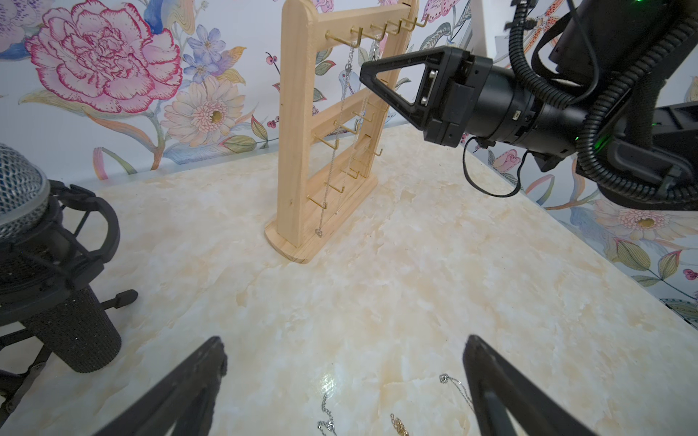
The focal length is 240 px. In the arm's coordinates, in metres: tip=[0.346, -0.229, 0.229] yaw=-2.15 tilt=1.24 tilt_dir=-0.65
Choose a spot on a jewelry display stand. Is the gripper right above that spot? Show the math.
Jewelry display stand: at (298, 132)
Spot straight below the gripper: (306, 419)
Gap right in the image ~ -0.040 m
Gap up in the image ~ 0.185 m
Image right, in the arm's axes = (cos(yaw), sin(yaw)) = (cos(-2.15), sin(-2.15)) = (-0.547, -0.837)
Image up, in the arm's axes = (-sin(yaw), cos(yaw)) = (0.837, -0.547)
Move = gap right * image right + gap up * image up = -0.040 * (-0.547, -0.837) + 0.185 * (0.837, -0.547) = (0.177, -0.068) m
New position = tip + move = (0.346, -0.229) + (0.177, -0.068) = (0.523, -0.297) m
Length of the move = sqrt(0.177**2 + (-0.068)**2) = 0.190 m
Lined up (within 0.02 m)? 0.190 >= 0.02, so no
